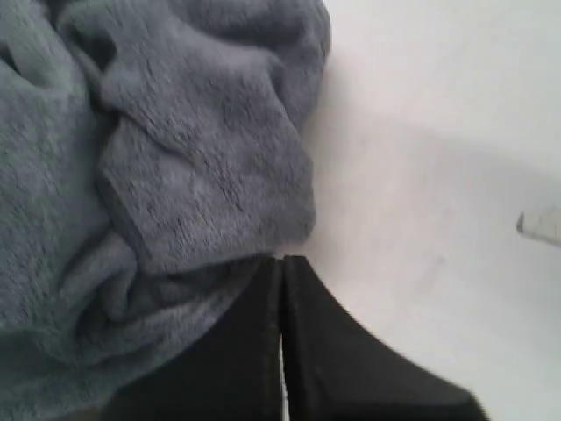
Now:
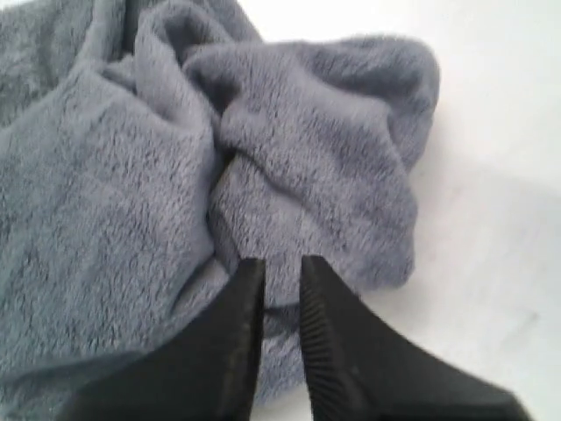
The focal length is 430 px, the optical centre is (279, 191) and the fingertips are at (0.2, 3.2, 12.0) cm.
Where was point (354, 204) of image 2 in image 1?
[242, 160]
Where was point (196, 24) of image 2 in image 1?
out of view
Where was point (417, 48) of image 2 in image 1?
out of view
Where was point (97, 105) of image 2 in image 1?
out of view
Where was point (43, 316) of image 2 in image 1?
out of view
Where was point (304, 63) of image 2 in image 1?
[178, 11]
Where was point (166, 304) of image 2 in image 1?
[50, 279]
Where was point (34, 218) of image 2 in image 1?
out of view
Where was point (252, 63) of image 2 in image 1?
[120, 13]
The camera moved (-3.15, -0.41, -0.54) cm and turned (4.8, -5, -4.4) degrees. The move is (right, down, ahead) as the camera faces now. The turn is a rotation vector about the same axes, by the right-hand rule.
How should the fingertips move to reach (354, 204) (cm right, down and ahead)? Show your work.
In image 1: (242, 160)
Lens distortion: small
Corrected for the turn = (242, 160) rotated by (-4.8, 5, 4.4) degrees = (281, 195)
Parallax in x = 281 - 354 = -73 px
Pixels from centre = 281 - 279 = 2 px
Depth = (focal length · move right - pixels from centre · move ahead) / parallax = (430 · (-3.15) - 2 · (-0.54)) / (-73) = (-1354.5 - (-1.08)) / (-73) = -1353.42 / (-73) = 18.5 cm
Right of the camera = (x - centre x) · depth / focal length = (354 - 279) · 18.5 / 430 = 3.2 cm
Down from the camera = (y - centre y) · depth / focal length = (204 - 191) · 18.5 / 430 = 0.6 cm
From the fingertips = (right, down, depth) - fingertips = (3.2, 0.6, 18.5) - (0.2, 3.2, 12.0) = (3.0, -2.6, 6.5) cm
Between the fingers? no
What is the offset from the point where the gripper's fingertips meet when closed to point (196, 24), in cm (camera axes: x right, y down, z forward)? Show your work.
In image 1: out of view, so can't triangulate
Estimated depth ≈ 25.0 cm
Right of the camera ≈ -4.7 cm
Down from the camera ≈ -9.6 cm
From the fingertips = (right, down, depth) - fingertips = (-4.7, -9.6, 25.0) - (0.2, 3.2, 12.0) = (-4.9, -12.8, 13.0) cm
Between the fingers? no
